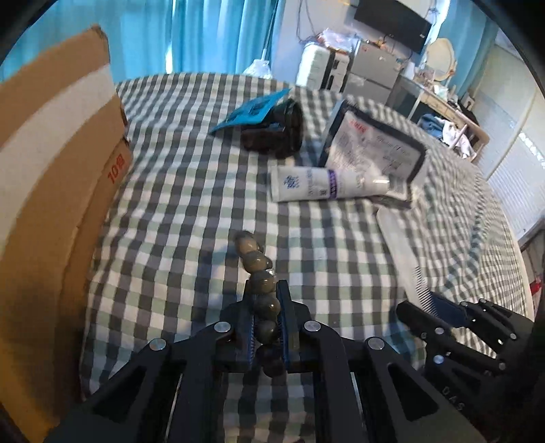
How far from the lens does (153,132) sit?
0.192 meters

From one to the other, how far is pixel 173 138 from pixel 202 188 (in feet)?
0.267

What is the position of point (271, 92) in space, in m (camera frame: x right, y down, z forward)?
(0.011, -0.200, 0.251)

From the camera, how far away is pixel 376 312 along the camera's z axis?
0.135 meters

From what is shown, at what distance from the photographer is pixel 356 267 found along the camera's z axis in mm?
151

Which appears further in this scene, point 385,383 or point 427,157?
point 427,157

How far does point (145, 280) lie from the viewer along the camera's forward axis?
0.402 ft

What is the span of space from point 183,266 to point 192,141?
0.134m

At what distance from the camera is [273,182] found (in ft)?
0.587

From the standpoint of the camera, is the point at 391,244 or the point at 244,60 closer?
the point at 391,244

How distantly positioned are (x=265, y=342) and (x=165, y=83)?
1.127 ft

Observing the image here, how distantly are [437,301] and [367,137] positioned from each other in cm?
17.0

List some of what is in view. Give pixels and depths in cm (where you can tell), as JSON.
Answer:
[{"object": "blue packet", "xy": [252, 110], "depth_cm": 19.0}, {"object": "cardboard box", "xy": [50, 177]}, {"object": "bead bracelet", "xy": [260, 273]}]

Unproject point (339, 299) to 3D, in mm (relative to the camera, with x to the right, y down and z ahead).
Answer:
(53, 47, 137)

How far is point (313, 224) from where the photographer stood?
0.552ft

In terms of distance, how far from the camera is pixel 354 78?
1.097m

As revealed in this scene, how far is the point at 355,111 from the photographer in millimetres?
166

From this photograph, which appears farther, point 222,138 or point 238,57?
point 238,57
